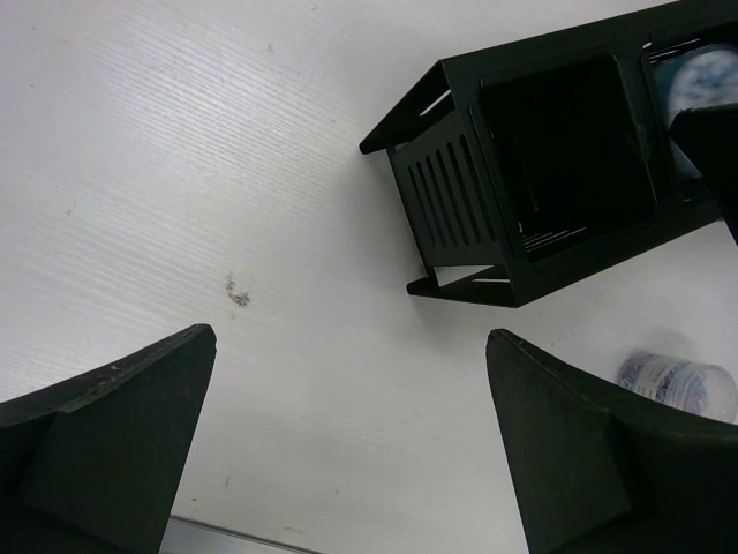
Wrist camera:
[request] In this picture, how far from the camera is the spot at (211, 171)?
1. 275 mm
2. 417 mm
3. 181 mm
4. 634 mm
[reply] 1. 275 mm
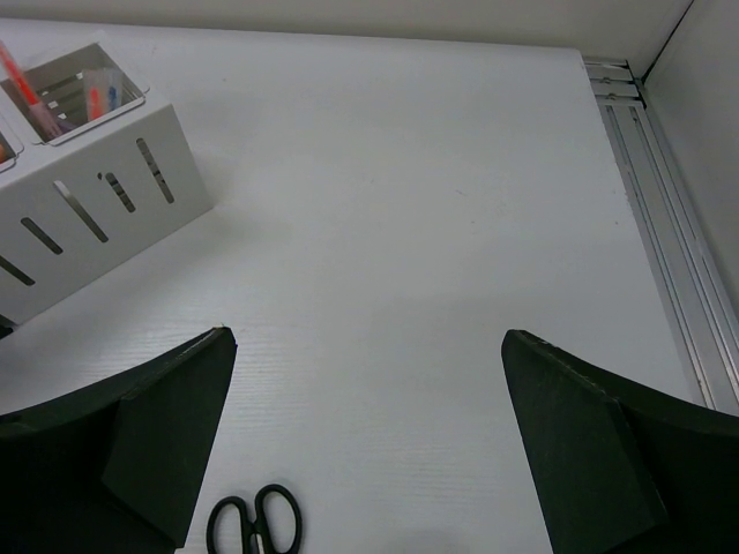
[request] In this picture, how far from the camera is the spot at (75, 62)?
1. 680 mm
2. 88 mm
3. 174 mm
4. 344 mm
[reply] 4. 344 mm
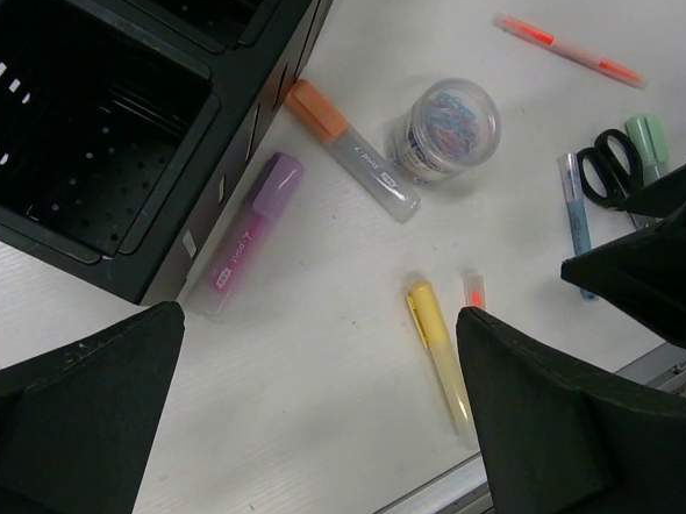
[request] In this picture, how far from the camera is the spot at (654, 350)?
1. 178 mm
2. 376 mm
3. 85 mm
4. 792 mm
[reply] 2. 376 mm
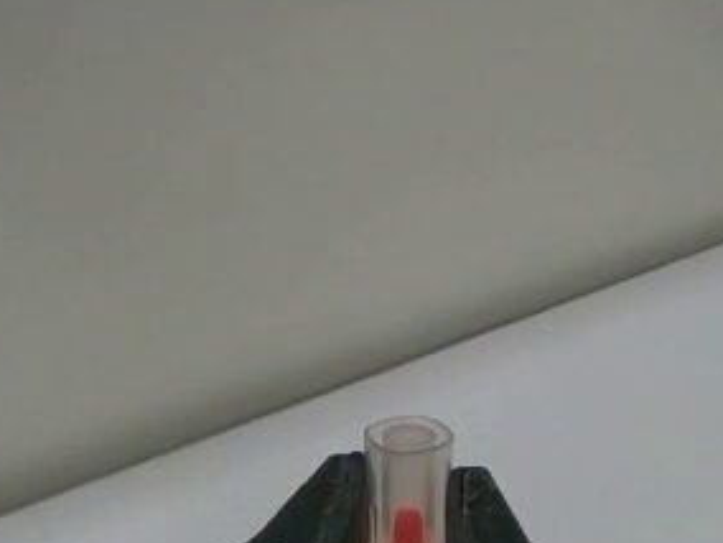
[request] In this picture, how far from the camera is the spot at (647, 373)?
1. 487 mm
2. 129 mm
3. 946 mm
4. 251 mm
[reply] 1. 487 mm
